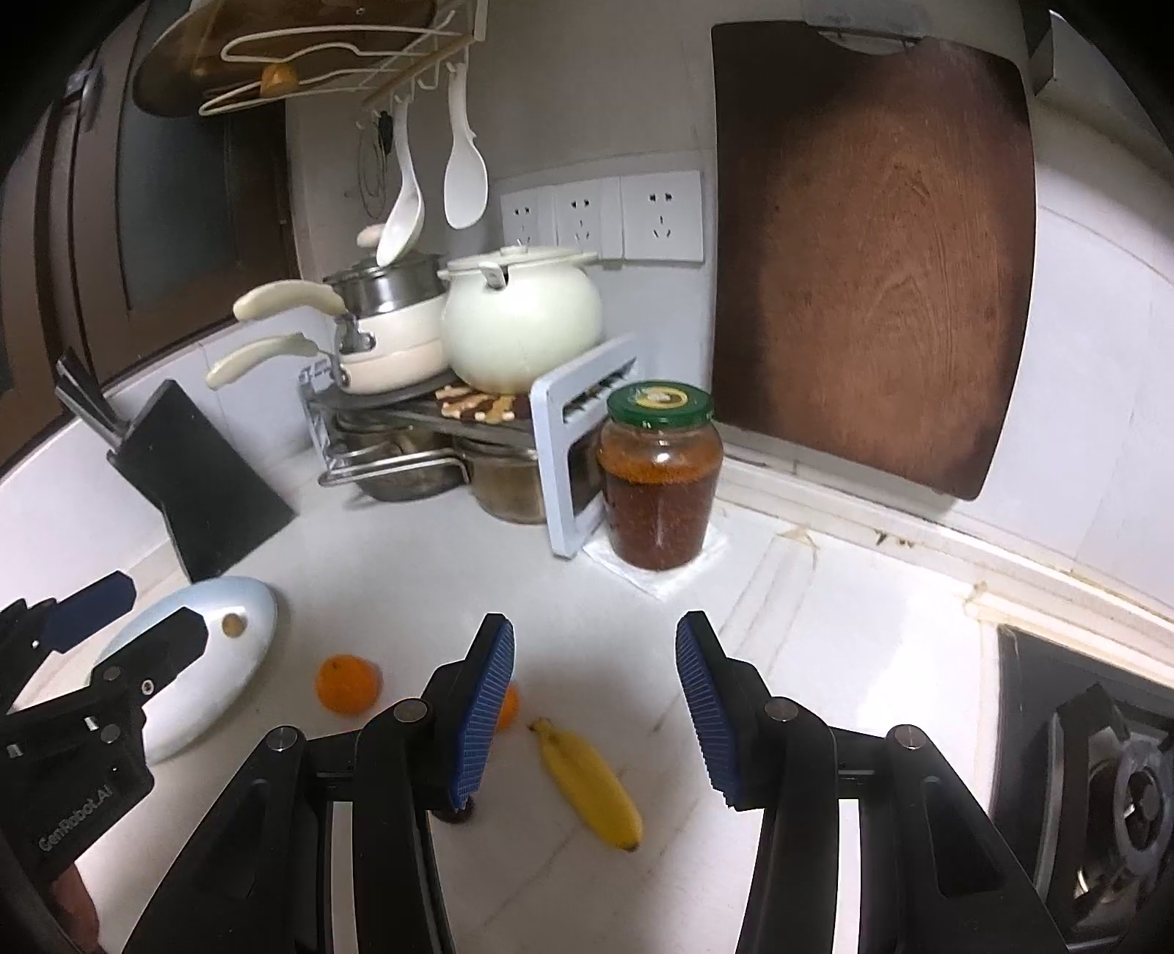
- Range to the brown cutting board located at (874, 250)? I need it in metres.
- 0.251 m
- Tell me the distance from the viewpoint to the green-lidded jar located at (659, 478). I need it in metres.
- 0.326 m
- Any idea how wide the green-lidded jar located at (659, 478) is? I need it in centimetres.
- 9.0 cm
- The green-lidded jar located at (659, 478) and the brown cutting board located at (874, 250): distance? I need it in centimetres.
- 24.7 cm
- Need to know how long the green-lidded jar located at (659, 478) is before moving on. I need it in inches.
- 6.2 in
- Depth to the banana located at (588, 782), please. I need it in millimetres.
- 215 mm
